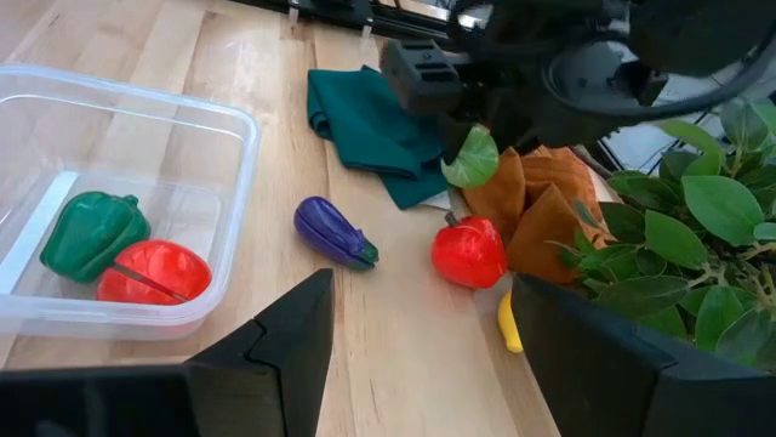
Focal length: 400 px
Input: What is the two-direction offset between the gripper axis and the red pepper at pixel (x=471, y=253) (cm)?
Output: right: 5.7 cm and down: 7.4 cm
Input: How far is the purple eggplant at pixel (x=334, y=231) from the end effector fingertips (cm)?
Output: 19.8 cm
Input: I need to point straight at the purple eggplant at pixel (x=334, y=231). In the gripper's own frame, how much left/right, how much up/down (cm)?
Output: left: 4.9 cm and down: 5.5 cm
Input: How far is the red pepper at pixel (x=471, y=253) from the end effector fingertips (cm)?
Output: 20.7 cm
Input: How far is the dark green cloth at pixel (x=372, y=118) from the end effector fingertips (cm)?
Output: 33.8 cm
